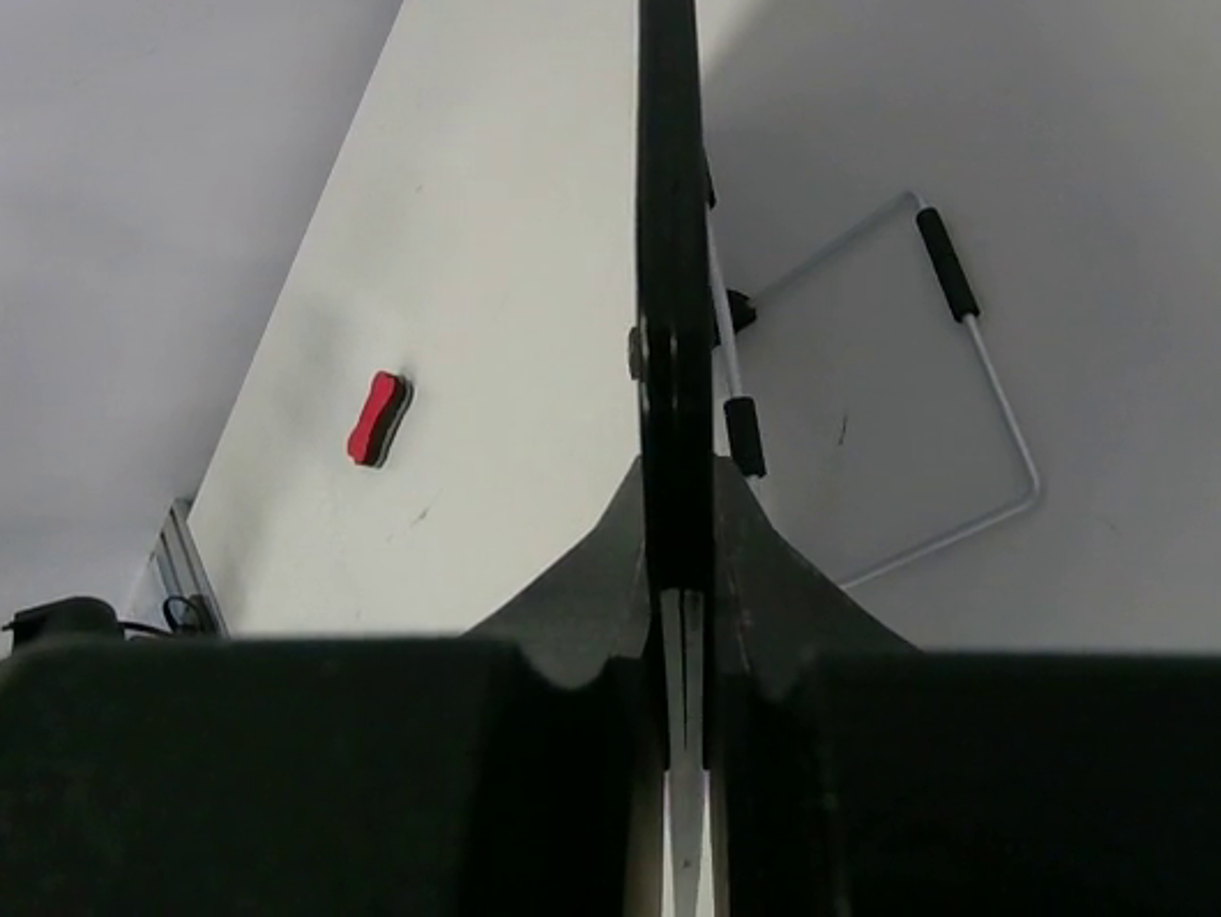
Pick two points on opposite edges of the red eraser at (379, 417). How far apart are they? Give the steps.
Actual size ≈ 7.4 cm
Edge pixels: (360, 465), (397, 375)
Size in the image = √((397 - 360)² + (465 - 375)²) = 97 px
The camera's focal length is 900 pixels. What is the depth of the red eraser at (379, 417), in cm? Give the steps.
Distance = focal length × actual size / size in the image = 900 × 7.4 / 97 = 68.7 cm
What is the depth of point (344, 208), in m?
0.938
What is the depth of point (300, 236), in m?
1.050
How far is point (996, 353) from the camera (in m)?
0.344
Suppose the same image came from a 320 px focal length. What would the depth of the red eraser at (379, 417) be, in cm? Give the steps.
Distance = focal length × actual size / size in the image = 320 × 7.4 / 97 = 24.4 cm
